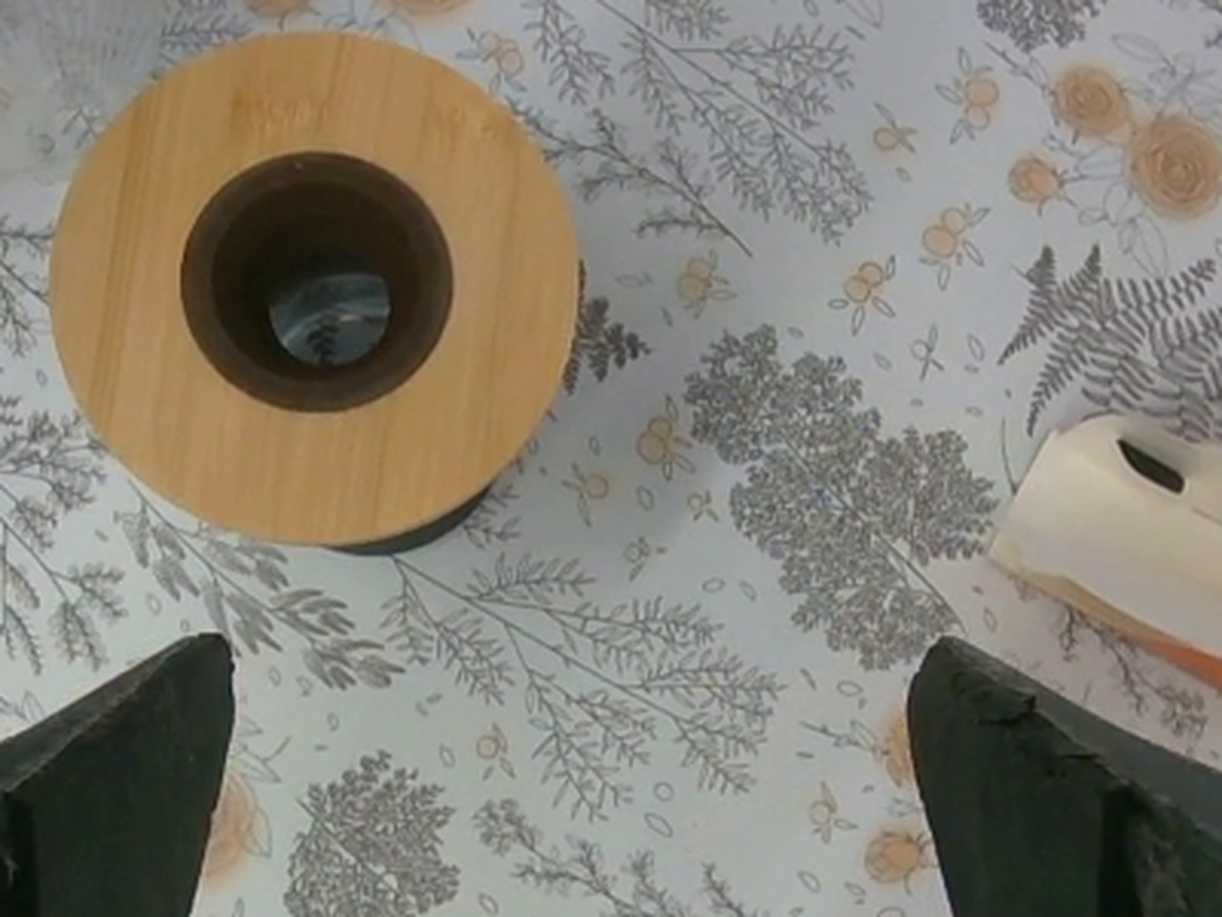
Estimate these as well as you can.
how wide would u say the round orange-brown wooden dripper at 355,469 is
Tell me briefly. 118 mm
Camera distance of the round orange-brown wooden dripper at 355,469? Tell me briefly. 270 mm, roughly.
